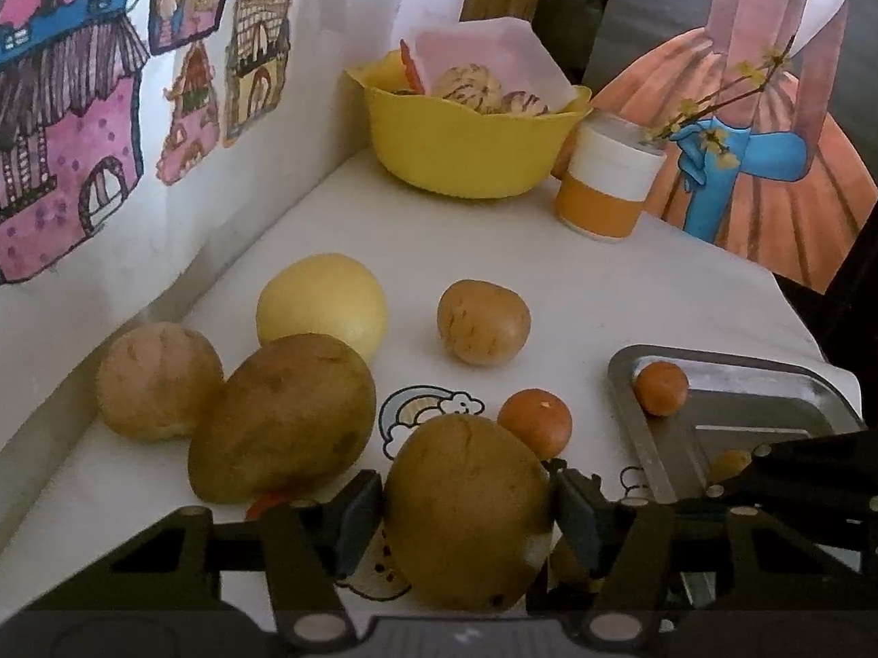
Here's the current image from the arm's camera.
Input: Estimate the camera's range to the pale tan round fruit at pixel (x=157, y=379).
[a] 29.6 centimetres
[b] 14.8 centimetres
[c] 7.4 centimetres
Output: [b]
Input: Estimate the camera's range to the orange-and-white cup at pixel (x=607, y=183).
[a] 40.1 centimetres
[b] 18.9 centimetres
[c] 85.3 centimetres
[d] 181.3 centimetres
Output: [a]
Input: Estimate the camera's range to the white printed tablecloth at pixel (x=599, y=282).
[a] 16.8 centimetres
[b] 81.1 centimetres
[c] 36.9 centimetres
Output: [c]
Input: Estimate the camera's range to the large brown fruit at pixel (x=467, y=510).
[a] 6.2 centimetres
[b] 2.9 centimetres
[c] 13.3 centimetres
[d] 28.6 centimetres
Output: [c]
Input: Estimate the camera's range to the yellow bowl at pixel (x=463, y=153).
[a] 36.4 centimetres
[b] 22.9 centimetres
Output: [a]
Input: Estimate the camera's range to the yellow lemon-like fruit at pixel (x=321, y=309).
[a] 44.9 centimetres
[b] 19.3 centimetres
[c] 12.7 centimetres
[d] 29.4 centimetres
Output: [b]
